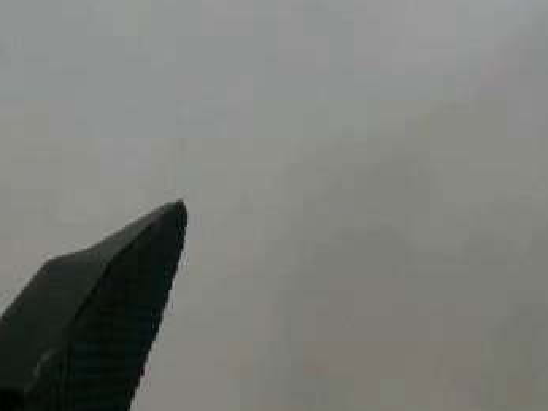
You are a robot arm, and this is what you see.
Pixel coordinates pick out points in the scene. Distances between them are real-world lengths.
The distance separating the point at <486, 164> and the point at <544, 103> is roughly 2.6 inches.
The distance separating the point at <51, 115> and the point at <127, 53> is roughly 3.4 inches.
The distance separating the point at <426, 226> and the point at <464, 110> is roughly 3.5 inches.
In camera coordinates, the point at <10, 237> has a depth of 21.0 inches.
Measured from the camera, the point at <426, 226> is 18.7 inches away.
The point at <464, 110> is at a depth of 17.7 inches.
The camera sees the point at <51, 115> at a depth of 19.8 inches.
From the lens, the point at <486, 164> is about 18.0 inches away.
